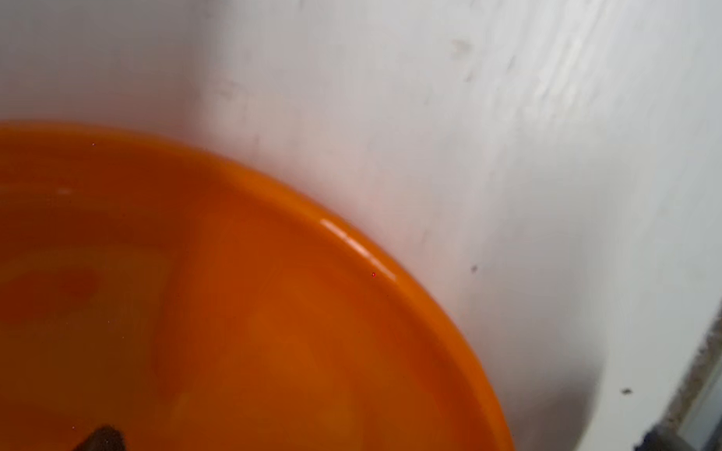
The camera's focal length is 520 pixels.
Operator: Is the separation between the surface at column 708, row 183 and the camera under 18 centimeters? Write 1 for yes and 0 for no.
Robot: 1
Operator: Give the depth of the surface at column 280, row 320 relative to the camera.
Robot: 9.7 centimeters
Operator: In this picture, how far from the camera is the surface at column 693, row 47?
Robot: 8.1 centimeters
